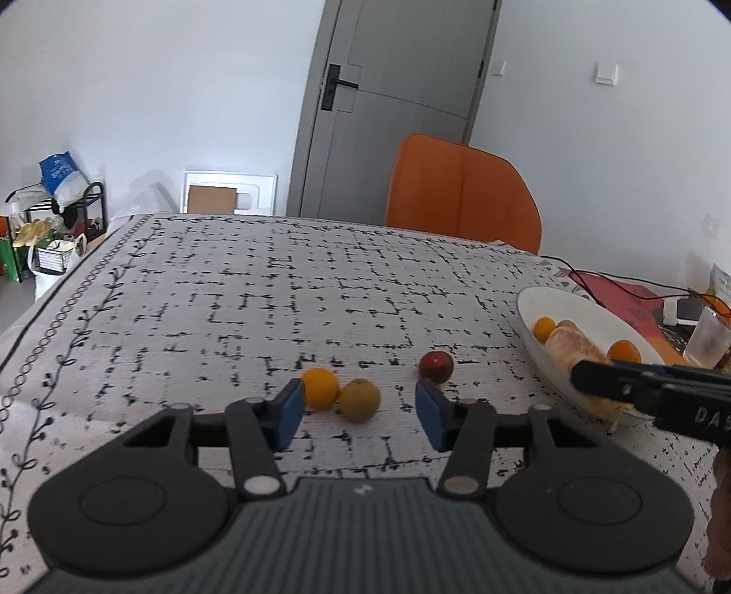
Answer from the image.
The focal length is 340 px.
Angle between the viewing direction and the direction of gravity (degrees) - 60°
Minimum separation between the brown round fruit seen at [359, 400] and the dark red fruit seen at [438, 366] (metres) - 0.05 meters
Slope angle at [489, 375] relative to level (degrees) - 0°
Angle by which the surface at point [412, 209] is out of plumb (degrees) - 22°
